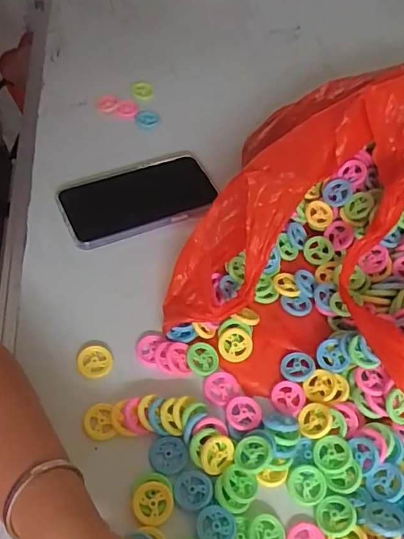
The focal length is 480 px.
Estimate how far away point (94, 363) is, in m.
0.409
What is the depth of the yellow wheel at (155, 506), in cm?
35.3
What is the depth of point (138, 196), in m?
0.494
